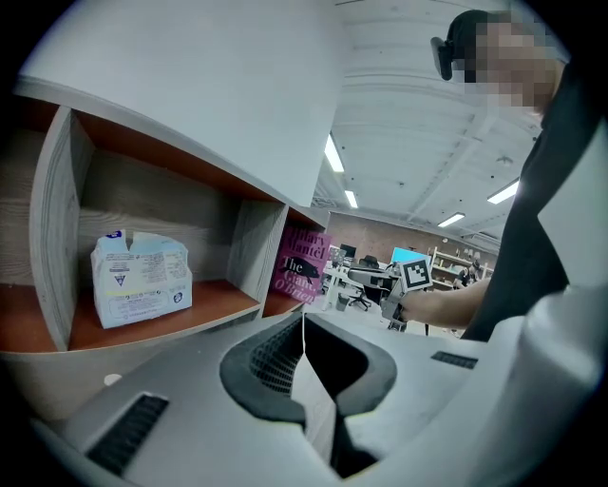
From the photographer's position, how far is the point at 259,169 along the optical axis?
0.338 metres

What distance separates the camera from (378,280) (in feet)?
1.012

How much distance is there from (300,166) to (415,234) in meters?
5.241

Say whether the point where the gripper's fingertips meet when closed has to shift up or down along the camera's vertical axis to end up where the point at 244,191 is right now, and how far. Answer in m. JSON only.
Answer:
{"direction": "up", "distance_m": 0.145}

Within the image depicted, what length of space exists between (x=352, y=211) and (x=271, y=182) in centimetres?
464.6

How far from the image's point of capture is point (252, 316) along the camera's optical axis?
279mm

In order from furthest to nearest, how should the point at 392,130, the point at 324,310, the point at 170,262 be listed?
the point at 324,310 > the point at 392,130 > the point at 170,262

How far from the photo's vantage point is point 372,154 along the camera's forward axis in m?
2.071

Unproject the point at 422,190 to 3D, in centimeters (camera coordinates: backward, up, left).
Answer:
(-251.8, 116.7, -259.3)

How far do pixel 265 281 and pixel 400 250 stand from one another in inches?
201.61

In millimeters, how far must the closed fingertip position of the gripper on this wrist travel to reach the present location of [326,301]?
2819

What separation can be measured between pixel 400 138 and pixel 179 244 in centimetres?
248.1

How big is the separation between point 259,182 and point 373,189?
3.858 metres

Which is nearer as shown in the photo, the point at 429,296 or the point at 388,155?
the point at 429,296

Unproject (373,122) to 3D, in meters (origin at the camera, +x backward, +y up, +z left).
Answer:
(-1.398, 1.552, -0.891)

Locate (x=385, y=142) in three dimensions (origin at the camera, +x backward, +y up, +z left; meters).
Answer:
(-1.690, 1.500, -1.198)

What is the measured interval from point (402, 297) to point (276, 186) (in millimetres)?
438

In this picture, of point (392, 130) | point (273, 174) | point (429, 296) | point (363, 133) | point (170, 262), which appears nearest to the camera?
point (170, 262)

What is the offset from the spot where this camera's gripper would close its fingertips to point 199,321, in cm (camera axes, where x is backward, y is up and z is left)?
(-5.5, -5.7, 15.7)

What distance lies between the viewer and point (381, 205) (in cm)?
409.7

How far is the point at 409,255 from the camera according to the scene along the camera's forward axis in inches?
162.20

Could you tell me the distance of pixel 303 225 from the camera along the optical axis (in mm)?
526

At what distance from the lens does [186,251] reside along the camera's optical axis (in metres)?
0.178

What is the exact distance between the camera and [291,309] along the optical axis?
409 millimetres

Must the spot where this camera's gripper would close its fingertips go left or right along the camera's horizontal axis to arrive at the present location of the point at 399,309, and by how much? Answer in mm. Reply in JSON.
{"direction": "right", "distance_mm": 217}

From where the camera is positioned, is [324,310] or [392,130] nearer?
[392,130]

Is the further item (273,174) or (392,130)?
(392,130)
